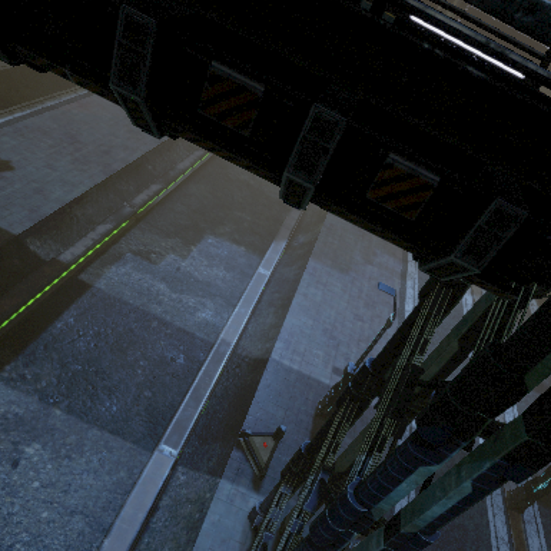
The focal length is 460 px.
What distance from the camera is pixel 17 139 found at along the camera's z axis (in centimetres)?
2121

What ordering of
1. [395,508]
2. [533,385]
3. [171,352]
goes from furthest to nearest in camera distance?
[171,352] > [395,508] > [533,385]

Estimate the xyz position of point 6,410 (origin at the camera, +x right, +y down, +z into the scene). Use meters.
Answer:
(-7.56, 3.84, 13.10)

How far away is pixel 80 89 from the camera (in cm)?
2716

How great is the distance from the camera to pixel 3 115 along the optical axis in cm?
2226

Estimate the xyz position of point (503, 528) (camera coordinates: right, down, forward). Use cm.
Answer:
(765, 852, 1464)

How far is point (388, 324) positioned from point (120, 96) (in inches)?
419

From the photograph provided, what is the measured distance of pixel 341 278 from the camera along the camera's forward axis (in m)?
22.4

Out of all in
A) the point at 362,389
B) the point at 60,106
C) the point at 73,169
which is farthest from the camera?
the point at 60,106

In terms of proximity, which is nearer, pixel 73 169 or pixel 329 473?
pixel 329 473

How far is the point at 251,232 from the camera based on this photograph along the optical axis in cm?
2457

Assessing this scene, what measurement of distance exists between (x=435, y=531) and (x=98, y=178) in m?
19.9

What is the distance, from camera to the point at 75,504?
1186 cm

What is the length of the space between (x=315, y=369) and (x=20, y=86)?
21.3 m

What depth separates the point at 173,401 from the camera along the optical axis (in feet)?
49.8

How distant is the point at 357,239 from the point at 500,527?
15702mm

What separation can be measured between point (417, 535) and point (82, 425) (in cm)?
1072

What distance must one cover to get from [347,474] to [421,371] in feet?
15.1

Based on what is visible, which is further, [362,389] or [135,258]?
[135,258]

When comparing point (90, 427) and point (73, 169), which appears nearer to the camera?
point (90, 427)

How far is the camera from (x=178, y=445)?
522 inches

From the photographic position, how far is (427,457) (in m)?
5.12

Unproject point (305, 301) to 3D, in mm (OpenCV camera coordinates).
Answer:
(1357, 1187, 20004)
